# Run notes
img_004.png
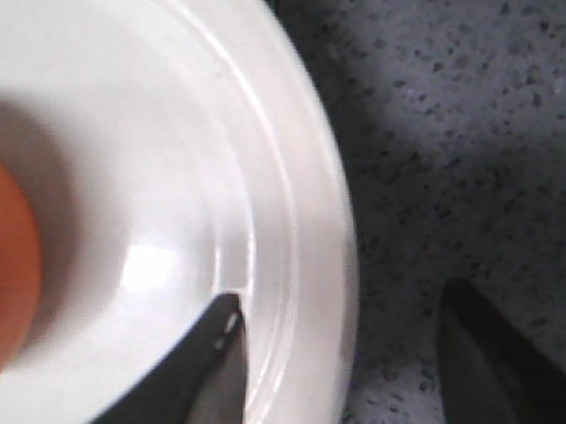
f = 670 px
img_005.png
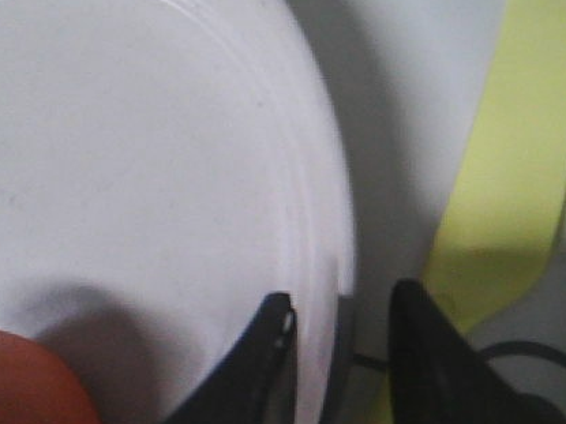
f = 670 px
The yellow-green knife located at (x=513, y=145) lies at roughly 13.1 centimeters from the camera.
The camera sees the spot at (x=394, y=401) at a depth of 12.8 centimeters.
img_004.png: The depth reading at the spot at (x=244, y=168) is 16.9 centimeters.
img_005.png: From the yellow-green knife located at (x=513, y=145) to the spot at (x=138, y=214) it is 9.3 centimeters.
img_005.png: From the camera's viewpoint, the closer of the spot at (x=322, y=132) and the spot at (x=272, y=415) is the spot at (x=272, y=415).
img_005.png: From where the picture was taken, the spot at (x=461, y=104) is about 14.0 centimeters away.
